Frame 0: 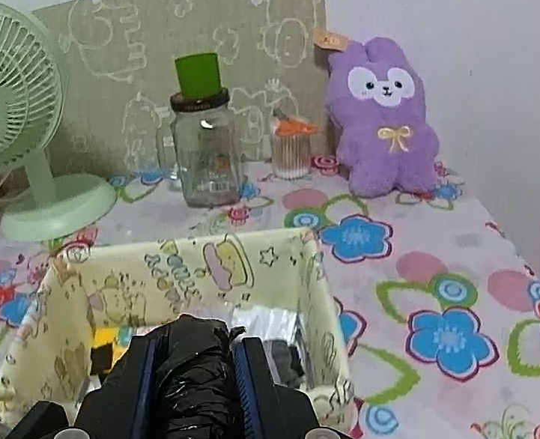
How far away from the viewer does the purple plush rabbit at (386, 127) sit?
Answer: Around 55.2 cm.
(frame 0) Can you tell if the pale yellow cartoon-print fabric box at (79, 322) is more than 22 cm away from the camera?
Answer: Yes.
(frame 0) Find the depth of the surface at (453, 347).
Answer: Around 34.8 cm.
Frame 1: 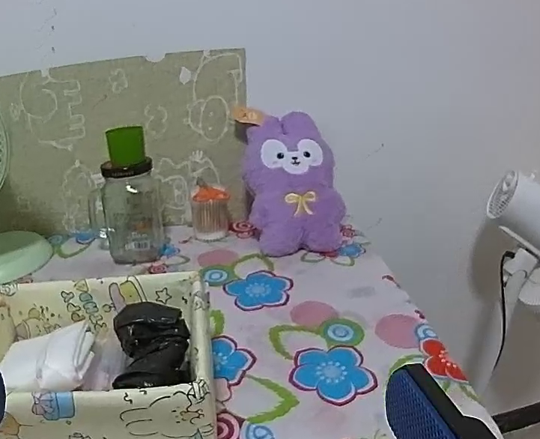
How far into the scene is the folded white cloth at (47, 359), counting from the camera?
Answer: Around 30.1 cm.
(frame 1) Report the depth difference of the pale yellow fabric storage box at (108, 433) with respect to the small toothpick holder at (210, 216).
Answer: Around -42.7 cm.
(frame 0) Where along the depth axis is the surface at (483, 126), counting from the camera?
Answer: Around 69.2 cm.
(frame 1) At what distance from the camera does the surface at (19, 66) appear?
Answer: Around 63.2 cm.
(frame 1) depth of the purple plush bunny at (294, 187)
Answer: Around 63.8 cm.
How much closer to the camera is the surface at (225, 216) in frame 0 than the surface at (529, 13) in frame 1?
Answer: 16.4 cm.
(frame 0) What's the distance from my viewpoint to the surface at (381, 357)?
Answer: Around 34.7 cm.
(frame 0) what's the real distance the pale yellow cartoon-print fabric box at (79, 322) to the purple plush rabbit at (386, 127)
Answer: Around 41.5 cm.
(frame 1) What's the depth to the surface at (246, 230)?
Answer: Around 72.9 cm.
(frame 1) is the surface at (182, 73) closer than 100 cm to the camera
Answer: Yes.
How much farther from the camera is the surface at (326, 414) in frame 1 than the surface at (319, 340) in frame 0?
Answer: 9.5 cm.
